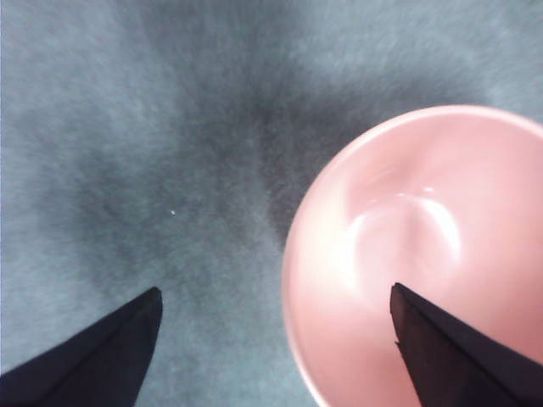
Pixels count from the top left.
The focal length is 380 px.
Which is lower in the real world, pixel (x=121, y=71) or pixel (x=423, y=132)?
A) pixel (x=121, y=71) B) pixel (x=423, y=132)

A)

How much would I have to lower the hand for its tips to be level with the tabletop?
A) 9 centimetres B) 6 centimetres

B)

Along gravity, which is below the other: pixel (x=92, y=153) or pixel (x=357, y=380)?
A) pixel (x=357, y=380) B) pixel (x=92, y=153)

B)

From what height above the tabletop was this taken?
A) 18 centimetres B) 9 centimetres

A)

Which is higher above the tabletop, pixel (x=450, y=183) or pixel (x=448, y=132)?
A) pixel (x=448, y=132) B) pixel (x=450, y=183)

A)

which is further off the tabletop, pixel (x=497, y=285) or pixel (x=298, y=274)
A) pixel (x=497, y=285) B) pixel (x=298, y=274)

B)

